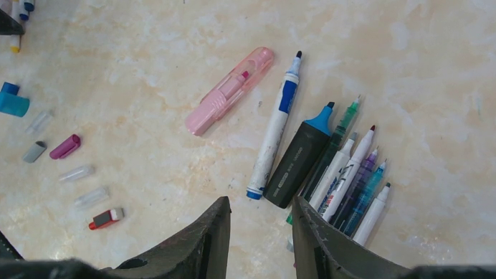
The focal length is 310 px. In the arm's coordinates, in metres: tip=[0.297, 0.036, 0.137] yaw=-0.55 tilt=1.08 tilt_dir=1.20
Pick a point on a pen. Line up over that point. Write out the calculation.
Pen: at (261, 169)
Going straight down, the gripper lands at: (309, 210)
Error right in the image ≈ -0.039 m
Error up in the image ≈ 0.035 m
Image right, in the arm's axes = (cos(yaw), sin(yaw)) = (cos(-0.55), sin(-0.55)) = (0.853, -0.523)
Image up, in the arm's axes = (-sin(yaw), cos(yaw)) = (0.523, 0.853)
Move = error right × image right + error up × image up = -0.039 × (0.853, -0.523) + 0.035 × (0.523, 0.853) = (-0.015, 0.050) m
New position = tip + move = (0.297, 0.036) + (-0.015, 0.050) = (0.282, 0.086) m
Distance to move = √((-0.015)² + 0.050²) = 0.052 m
Lined up before the move (within 0.02 m)? 0.052 ≥ 0.02, so no
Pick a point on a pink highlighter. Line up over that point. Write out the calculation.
Pink highlighter: at (245, 76)
Going straight down, the gripper lands at: (309, 210)
Error right in the image ≈ -0.057 m
Error up in the image ≈ 0.126 m
Image right, in the arm's axes = (cos(yaw), sin(yaw)) = (cos(-0.55), sin(-0.55)) = (0.853, -0.523)
Image up, in the arm's axes = (-sin(yaw), cos(yaw)) = (0.523, 0.853)
Move = error right × image right + error up × image up = -0.057 × (0.853, -0.523) + 0.126 × (0.523, 0.853) = (0.017, 0.137) m
New position = tip + move = (0.297, 0.036) + (0.017, 0.137) = (0.314, 0.173) m
Distance to move = √(0.017² + 0.137²) = 0.138 m
Lined up before the move (within 0.02 m)? 0.138 ≥ 0.02, so no
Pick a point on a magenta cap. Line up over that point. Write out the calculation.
Magenta cap: at (69, 145)
Going straight down, the gripper lands at: (309, 210)
Error right in the image ≈ -0.280 m
Error up in the image ≈ 0.076 m
Image right, in the arm's axes = (cos(yaw), sin(yaw)) = (cos(-0.55), sin(-0.55)) = (0.853, -0.523)
Image up, in the arm's axes = (-sin(yaw), cos(yaw)) = (0.523, 0.853)
Move = error right × image right + error up × image up = -0.280 × (0.853, -0.523) + 0.076 × (0.523, 0.853) = (-0.199, 0.211) m
New position = tip + move = (0.297, 0.036) + (-0.199, 0.211) = (0.098, 0.247) m
Distance to move = √((-0.199)² + 0.211²) = 0.290 m
Lined up before the move (within 0.02 m)? 0.290 ≥ 0.02, so no
